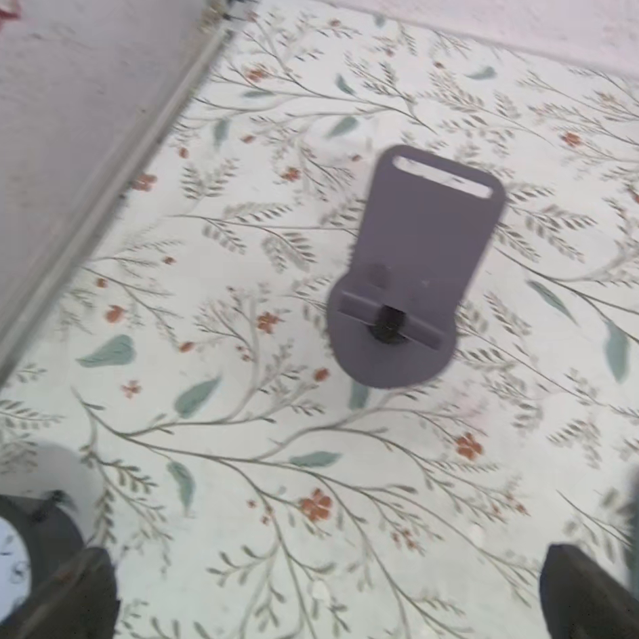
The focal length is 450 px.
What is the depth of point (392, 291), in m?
0.222
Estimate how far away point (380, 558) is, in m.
0.232
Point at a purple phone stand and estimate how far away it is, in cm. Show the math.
Position in the image: (435, 207)
Edges: (352, 253), (464, 292)
Size in the image = √((464 − 352)² + (292 − 253)²) = 119 px
True size ≈ 5.6 cm
Depth = focal length × true size ÷ size in the image = 450 × 5.6 ÷ 119 = 21.2 cm
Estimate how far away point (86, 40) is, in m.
0.351
